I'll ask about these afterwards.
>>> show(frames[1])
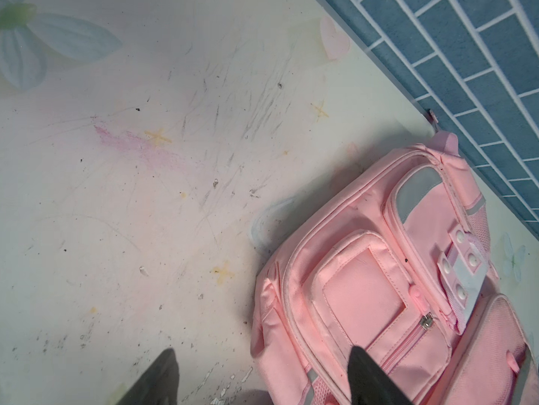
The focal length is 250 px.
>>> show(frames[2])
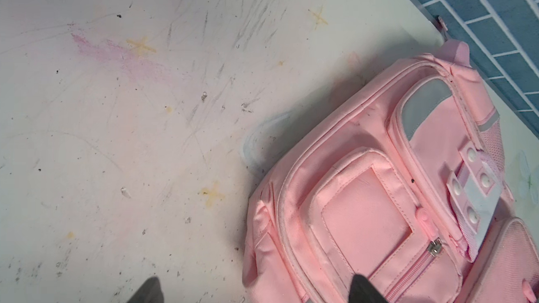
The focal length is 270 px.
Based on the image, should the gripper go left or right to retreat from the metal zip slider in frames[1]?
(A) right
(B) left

(B) left

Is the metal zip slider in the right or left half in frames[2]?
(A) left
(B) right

(B) right

